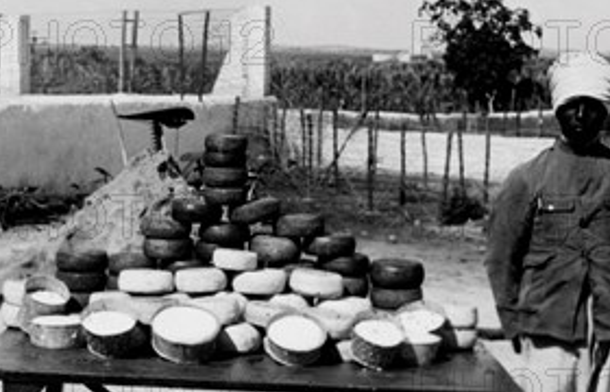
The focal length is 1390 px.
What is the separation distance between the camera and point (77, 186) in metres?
18.3

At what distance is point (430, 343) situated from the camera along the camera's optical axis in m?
4.91

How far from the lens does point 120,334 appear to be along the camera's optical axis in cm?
473

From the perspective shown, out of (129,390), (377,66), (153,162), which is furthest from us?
(377,66)

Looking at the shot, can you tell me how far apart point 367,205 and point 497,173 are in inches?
258

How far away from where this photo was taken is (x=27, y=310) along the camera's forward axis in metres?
5.14

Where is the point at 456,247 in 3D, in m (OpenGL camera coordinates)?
(1.73, -0.59, -16.15)

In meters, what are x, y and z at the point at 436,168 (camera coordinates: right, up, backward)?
(2.46, 0.50, -26.42)

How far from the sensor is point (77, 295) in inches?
215

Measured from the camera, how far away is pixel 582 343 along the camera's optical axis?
4934 mm

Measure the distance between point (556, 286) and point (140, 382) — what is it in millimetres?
1522

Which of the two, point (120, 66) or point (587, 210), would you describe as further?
point (120, 66)

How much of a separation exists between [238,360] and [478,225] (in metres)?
13.5

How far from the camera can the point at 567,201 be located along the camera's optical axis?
5024 millimetres

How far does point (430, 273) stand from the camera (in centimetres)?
1410

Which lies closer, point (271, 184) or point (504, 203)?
point (504, 203)

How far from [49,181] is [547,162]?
1388cm

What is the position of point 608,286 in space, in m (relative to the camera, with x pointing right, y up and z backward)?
(1.05, -0.32, -4.94)

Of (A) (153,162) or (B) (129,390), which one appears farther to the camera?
(A) (153,162)

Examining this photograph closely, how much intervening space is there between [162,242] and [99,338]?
44.5 inches

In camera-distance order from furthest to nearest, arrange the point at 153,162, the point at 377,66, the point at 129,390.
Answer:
the point at 377,66, the point at 153,162, the point at 129,390

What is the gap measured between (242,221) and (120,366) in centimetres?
171

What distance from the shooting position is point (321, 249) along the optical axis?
5779 mm
